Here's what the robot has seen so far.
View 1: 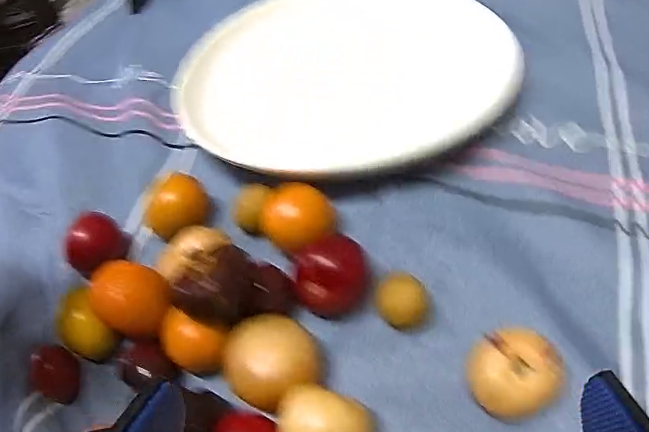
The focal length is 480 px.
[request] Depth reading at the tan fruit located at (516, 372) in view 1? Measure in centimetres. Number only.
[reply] 19.2
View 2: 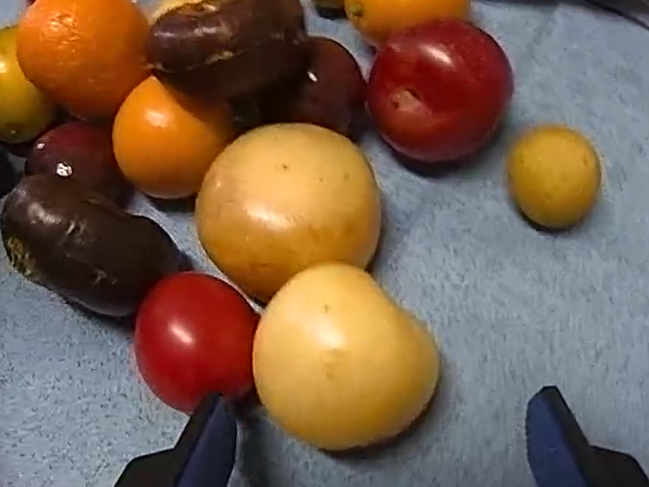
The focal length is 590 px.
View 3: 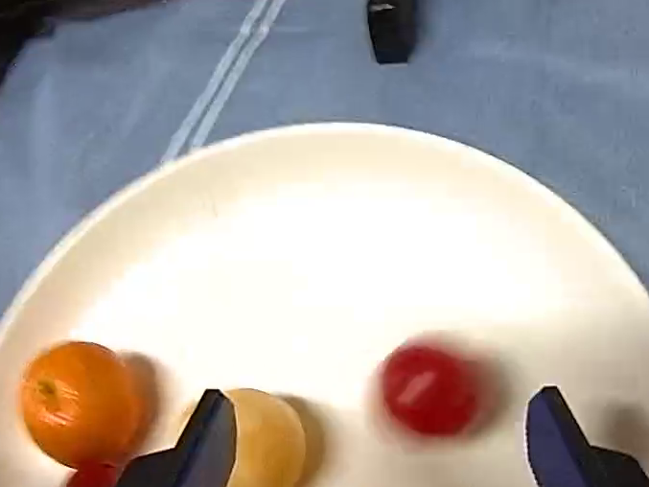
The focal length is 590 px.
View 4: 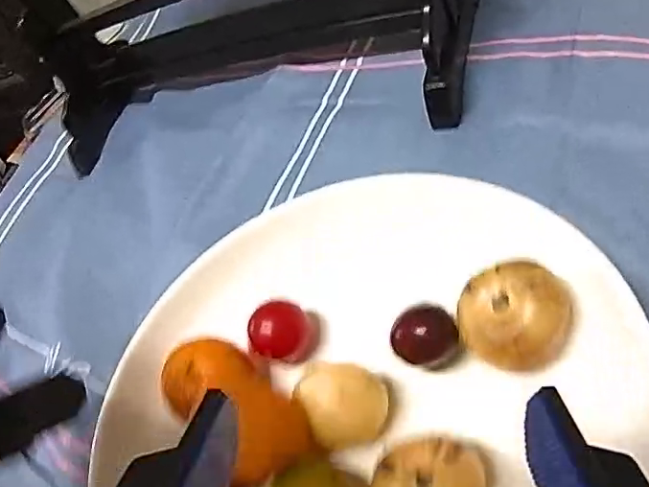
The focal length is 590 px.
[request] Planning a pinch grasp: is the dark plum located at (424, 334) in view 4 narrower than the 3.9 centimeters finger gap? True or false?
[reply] true
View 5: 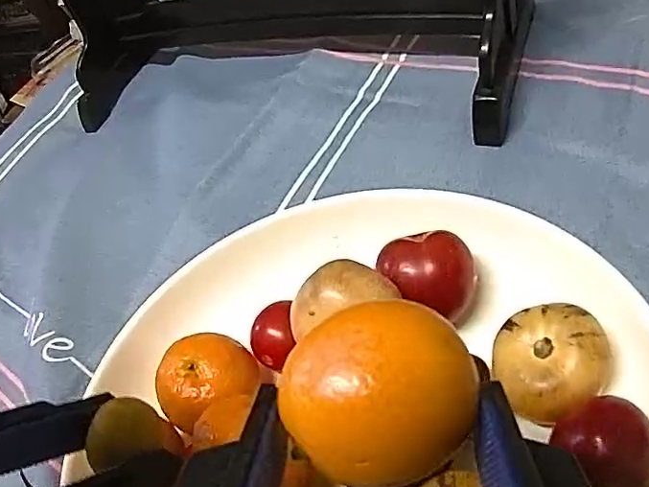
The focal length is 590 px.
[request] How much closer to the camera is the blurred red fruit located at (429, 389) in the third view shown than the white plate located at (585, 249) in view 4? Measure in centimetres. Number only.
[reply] 7.2
